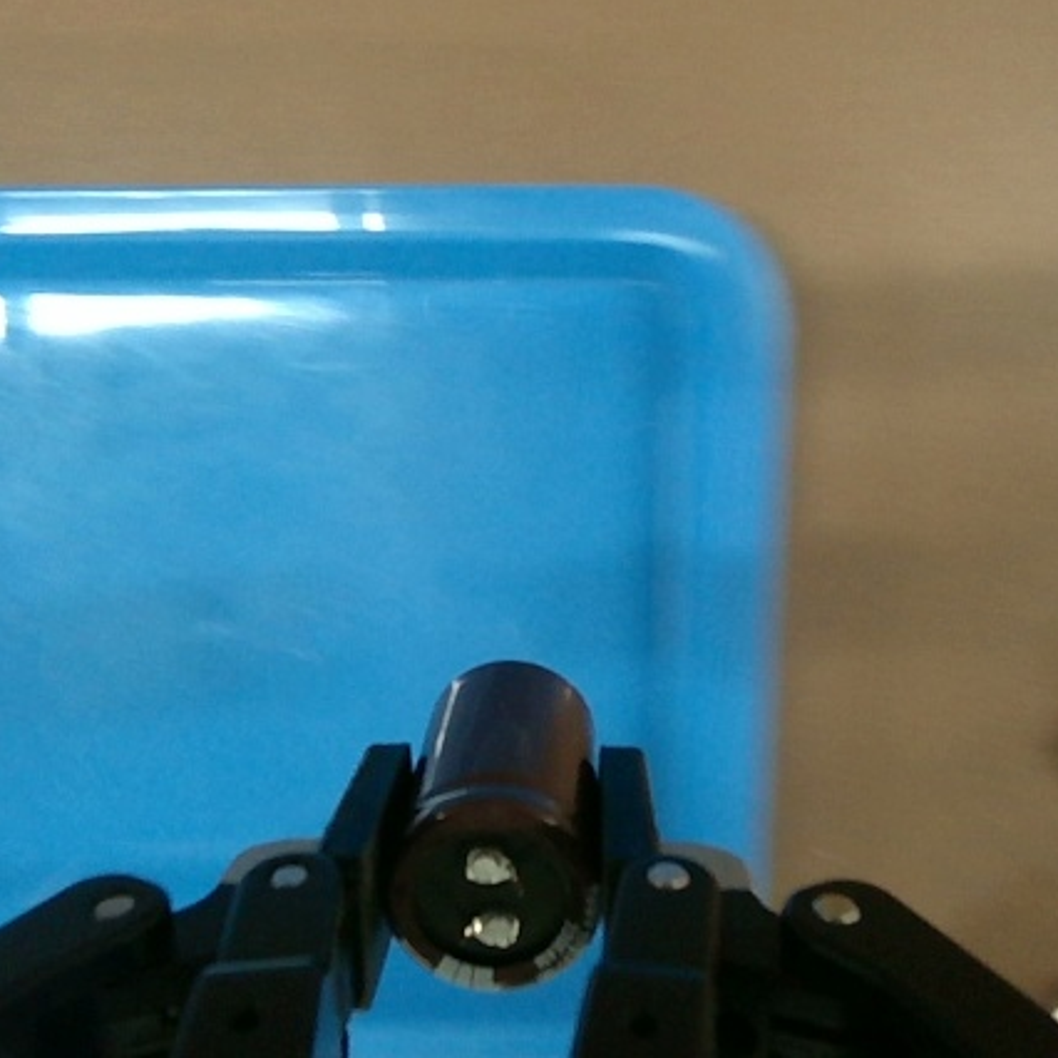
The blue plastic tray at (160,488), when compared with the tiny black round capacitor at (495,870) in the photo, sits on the left.
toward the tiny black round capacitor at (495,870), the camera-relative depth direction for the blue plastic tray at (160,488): closer
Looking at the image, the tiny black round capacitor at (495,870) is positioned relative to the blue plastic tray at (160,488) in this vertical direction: down.
